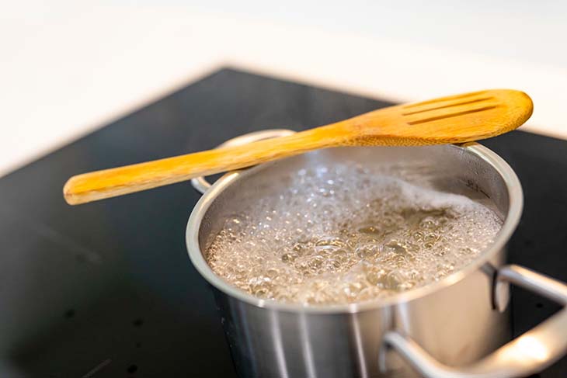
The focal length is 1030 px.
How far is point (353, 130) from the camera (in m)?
0.64
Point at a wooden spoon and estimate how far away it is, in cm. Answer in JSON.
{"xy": [346, 132], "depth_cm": 64.3}
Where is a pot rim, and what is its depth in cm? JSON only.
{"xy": [372, 303], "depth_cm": 51.6}
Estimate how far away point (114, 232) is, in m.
0.78
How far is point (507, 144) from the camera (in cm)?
76.1
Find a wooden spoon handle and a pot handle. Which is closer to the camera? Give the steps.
Wooden spoon handle: pixel (191, 164), depth ~ 63.4 cm
Pot handle: pixel (239, 141), depth ~ 70.3 cm
Depths: 63.4 < 70.3
Answer: wooden spoon handle
